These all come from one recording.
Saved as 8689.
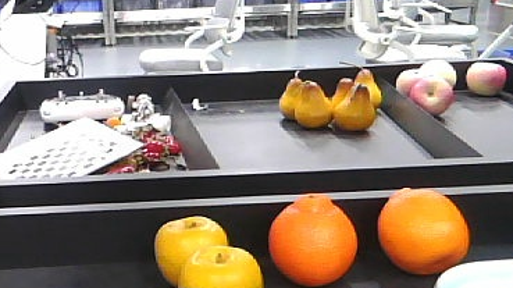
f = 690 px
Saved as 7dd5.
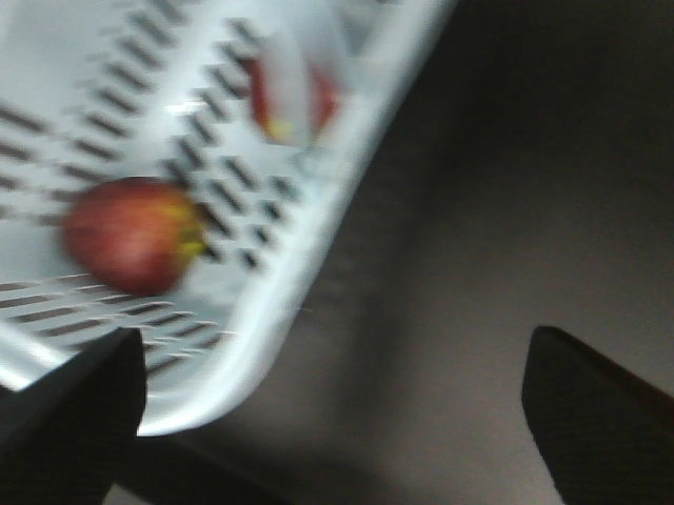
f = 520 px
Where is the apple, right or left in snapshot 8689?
right
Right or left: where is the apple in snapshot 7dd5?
left
